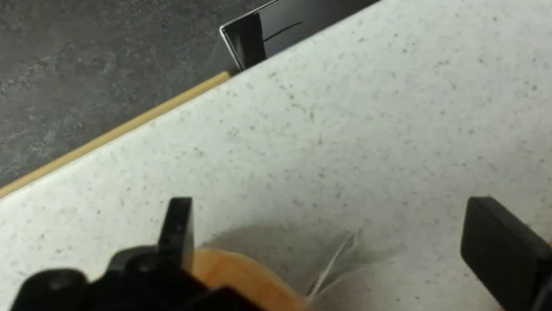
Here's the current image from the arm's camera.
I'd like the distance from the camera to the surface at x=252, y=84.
22.7 centimetres
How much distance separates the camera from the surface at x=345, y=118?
23.7 centimetres
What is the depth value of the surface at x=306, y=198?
23.8 centimetres
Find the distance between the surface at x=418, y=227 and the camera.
25.0 centimetres
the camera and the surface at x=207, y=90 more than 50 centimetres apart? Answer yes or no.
no
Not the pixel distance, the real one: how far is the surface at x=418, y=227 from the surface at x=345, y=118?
6.5 centimetres
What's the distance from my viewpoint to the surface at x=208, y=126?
22.5 centimetres
